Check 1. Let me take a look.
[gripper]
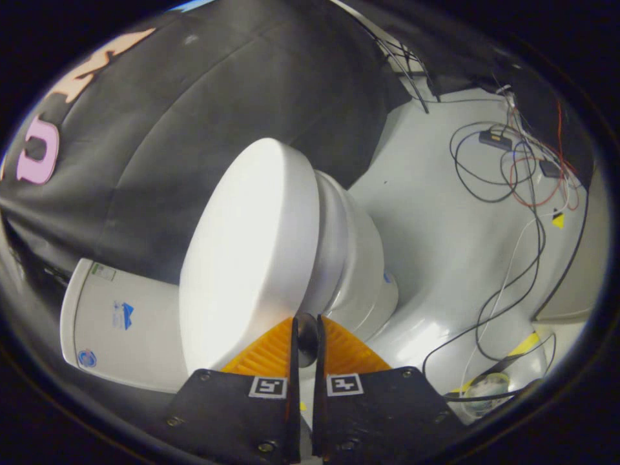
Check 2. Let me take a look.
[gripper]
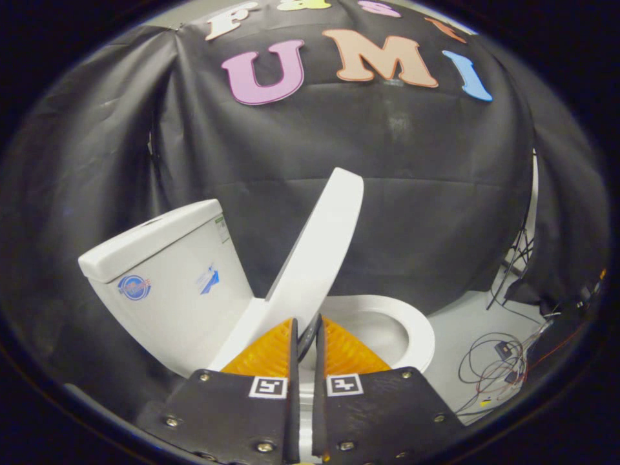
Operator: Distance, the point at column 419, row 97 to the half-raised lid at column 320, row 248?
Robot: 76.1cm.
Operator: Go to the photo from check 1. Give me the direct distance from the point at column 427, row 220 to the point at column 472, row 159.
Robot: 29.4cm.
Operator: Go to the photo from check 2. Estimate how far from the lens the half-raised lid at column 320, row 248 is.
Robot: 13.4cm.
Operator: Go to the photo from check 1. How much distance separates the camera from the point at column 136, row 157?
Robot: 44.5cm.
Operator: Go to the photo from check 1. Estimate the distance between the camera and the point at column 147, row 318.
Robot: 32.8cm.
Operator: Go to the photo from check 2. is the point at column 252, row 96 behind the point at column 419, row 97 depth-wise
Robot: Yep.
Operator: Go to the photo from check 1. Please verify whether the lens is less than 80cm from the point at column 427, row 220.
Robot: Yep.
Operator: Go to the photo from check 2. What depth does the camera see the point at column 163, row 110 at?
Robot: 54.8cm.
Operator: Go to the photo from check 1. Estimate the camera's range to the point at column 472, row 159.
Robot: 48.3cm.
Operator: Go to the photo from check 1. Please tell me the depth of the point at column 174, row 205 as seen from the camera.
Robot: 61.0cm.
